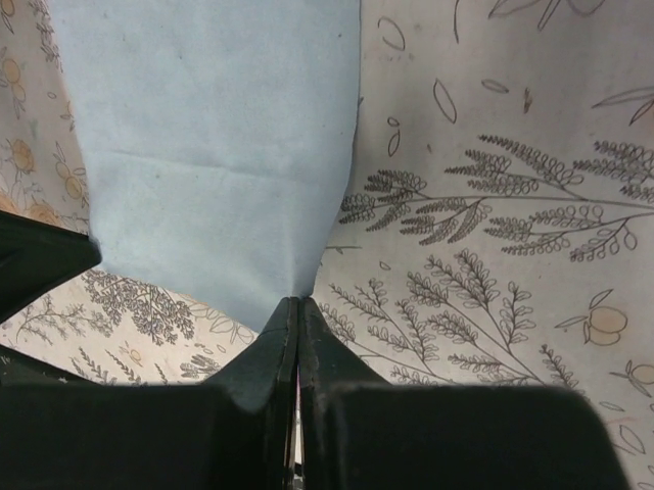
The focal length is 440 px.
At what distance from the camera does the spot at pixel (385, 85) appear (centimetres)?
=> 13.4 centimetres
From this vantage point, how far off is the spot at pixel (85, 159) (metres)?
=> 0.203 metres
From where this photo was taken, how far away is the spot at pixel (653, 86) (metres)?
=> 0.109 metres
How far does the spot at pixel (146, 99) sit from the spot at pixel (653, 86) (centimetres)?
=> 16.6 centimetres
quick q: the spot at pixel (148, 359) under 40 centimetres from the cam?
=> Yes
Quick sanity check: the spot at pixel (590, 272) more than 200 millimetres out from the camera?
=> No
